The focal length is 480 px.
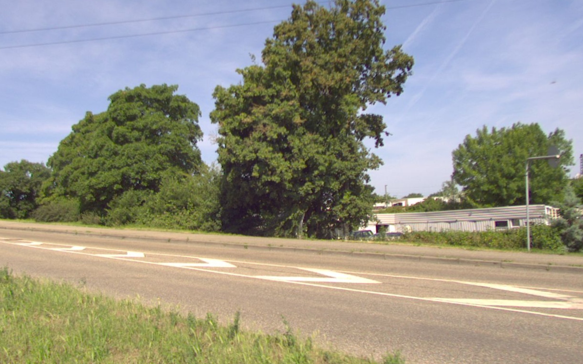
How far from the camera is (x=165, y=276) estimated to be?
925 centimetres

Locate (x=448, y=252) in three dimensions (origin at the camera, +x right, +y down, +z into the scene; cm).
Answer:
(459, 203, 1476)

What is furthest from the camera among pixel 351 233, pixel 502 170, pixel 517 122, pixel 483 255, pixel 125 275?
pixel 517 122

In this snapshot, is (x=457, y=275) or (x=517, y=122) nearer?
(x=457, y=275)

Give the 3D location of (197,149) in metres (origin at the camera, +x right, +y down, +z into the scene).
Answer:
(-7.11, -2.45, 35.79)

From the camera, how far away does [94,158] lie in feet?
104

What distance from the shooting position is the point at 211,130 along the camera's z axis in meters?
20.6

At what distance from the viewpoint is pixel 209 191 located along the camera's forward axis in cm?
2388

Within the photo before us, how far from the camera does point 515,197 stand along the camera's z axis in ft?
160

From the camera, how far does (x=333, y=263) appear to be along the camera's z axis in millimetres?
12606

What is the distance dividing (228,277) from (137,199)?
23.6 metres

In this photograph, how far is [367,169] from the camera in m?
22.2

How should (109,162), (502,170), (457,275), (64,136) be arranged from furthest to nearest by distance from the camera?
(502,170) > (64,136) > (109,162) > (457,275)

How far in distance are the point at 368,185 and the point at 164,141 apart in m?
15.9

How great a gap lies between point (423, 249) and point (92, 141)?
25.8m

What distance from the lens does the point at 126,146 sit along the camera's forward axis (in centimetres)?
3164

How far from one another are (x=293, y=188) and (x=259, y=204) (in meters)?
5.88

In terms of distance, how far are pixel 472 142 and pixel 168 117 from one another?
31.5m

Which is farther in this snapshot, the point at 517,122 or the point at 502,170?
the point at 517,122

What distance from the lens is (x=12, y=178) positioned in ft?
151

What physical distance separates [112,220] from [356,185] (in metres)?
17.6

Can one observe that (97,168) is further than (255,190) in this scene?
Yes

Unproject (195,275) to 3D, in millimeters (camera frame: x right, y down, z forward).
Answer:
(-1945, 1837, 9446)
